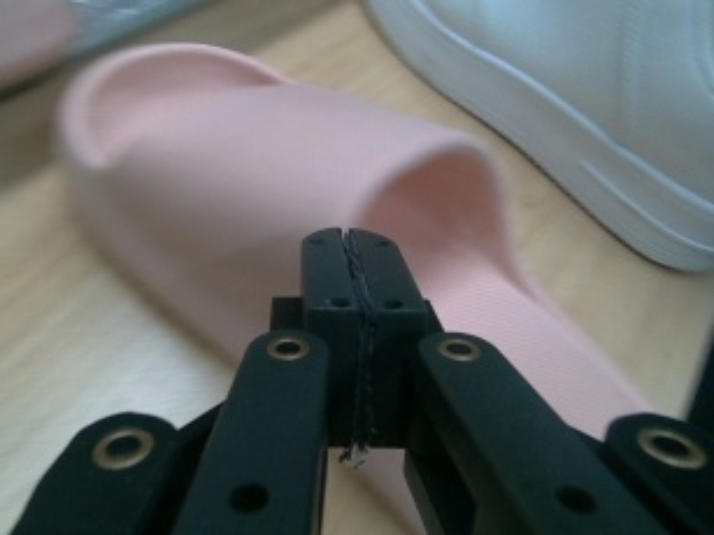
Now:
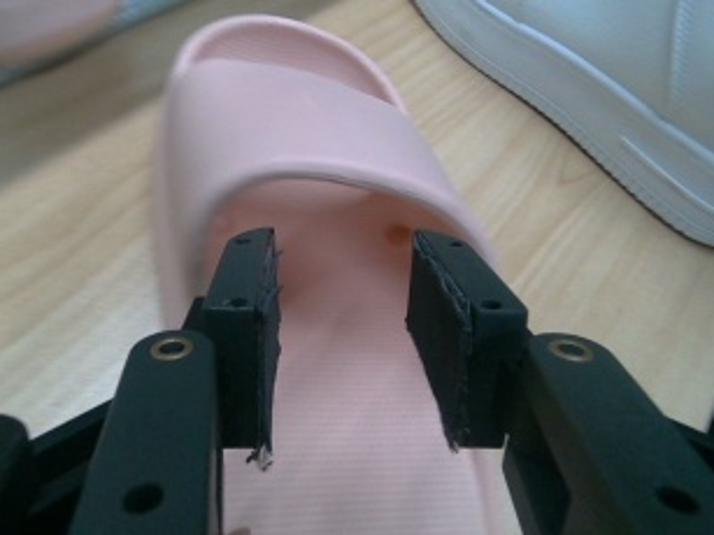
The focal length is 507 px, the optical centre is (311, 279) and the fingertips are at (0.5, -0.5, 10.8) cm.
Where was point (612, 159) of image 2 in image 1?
[574, 183]
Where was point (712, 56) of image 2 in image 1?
[661, 85]
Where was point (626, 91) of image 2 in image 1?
[584, 118]
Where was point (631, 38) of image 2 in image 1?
[585, 66]
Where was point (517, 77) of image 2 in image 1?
[480, 103]
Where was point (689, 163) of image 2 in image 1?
[645, 188]
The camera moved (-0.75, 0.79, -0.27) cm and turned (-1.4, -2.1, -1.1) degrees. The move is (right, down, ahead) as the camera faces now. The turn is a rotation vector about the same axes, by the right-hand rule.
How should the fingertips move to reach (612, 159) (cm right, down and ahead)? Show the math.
Same point in image 1: (574, 183)
Lens distortion: small, but the parallax is too slight for a reliable depth
Depth by eye: about 24.6 cm
Right of the camera: about 14.8 cm
Down from the camera: about -5.9 cm
From the fingertips = (right, down, depth) - fingertips = (14.8, -5.9, 24.6) - (0.5, -0.5, 10.8) = (14.3, -5.4, 13.8) cm
Is that point where the fingertips would close? no
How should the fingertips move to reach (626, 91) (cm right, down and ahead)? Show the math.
Same point in image 1: (584, 118)
Lens distortion: small, but the parallax is too slight for a reliable depth
Depth by eye: about 22.7 cm
Right of the camera: about 14.3 cm
Down from the camera: about -8.5 cm
From the fingertips = (right, down, depth) - fingertips = (14.3, -8.5, 22.7) - (0.5, -0.5, 10.8) = (13.8, -8.0, 11.9) cm
Is that point where the fingertips would close? no
